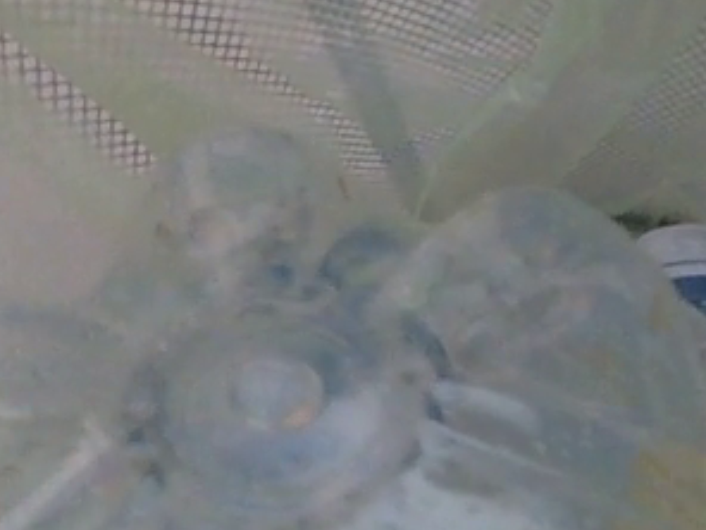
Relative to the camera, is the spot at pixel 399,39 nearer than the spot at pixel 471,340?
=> nope
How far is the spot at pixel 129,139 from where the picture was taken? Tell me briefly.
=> Around 18 centimetres.
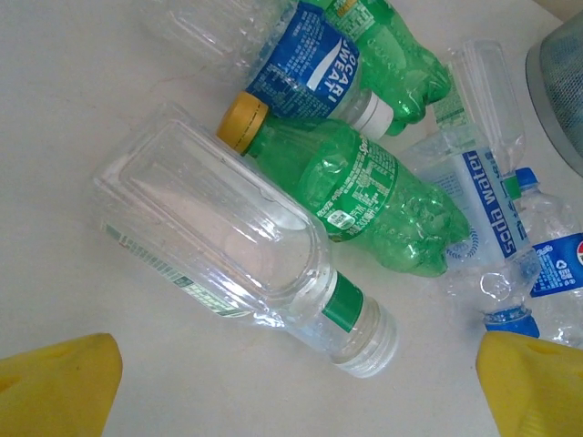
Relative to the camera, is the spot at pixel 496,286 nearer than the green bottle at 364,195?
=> nope
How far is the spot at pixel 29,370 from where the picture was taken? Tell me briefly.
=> Around 7 centimetres.
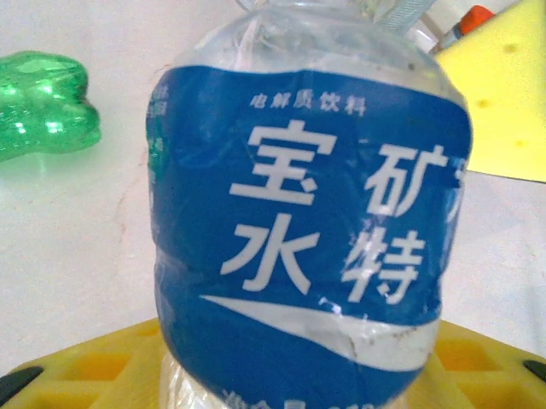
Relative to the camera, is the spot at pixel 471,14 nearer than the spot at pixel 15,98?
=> nope
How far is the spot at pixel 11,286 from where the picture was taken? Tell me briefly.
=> Around 19 centimetres.
